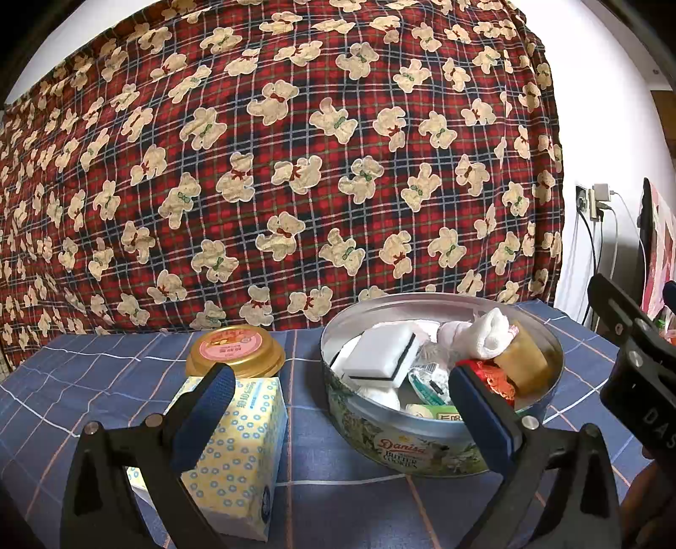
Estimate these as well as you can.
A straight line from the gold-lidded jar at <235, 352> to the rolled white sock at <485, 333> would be 0.257 m long.
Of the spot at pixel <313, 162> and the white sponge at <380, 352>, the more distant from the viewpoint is the spot at pixel <313, 162>.
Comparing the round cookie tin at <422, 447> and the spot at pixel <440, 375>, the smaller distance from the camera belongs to the round cookie tin at <422, 447>.
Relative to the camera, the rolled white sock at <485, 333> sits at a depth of 0.219 m.
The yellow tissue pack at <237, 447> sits 0.134 m from the camera.
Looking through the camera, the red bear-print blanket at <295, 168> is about 0.349 m away.
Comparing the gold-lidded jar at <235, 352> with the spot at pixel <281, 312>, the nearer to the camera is the gold-lidded jar at <235, 352>.
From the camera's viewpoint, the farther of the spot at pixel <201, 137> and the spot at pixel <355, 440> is the spot at pixel <201, 137>.
